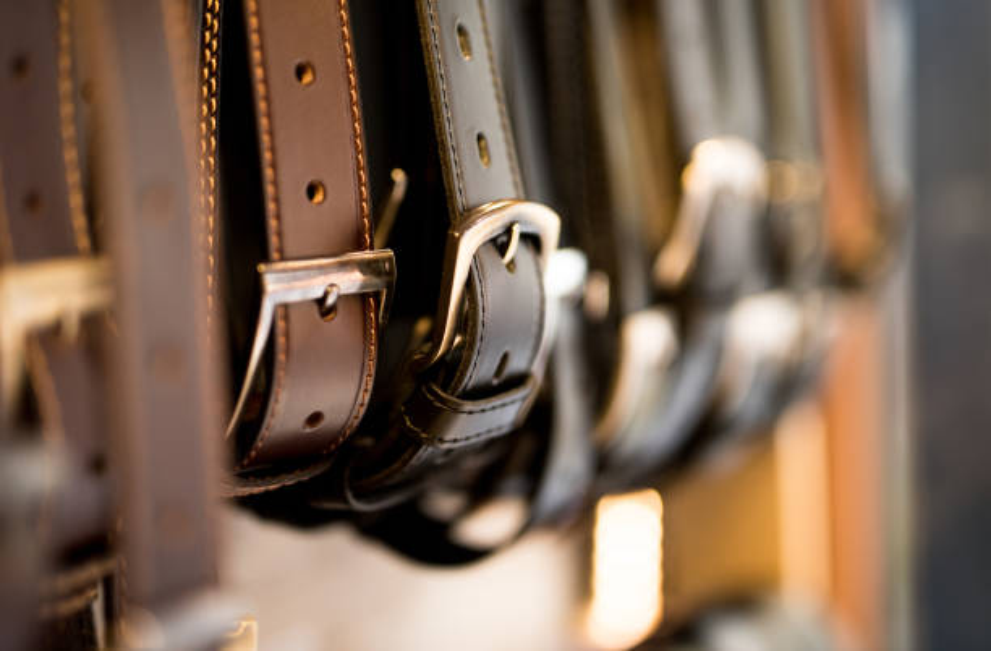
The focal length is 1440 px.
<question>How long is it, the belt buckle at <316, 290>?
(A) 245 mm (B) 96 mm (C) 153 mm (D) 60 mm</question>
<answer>(D)</answer>
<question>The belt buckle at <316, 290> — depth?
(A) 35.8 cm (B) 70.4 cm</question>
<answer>(A)</answer>
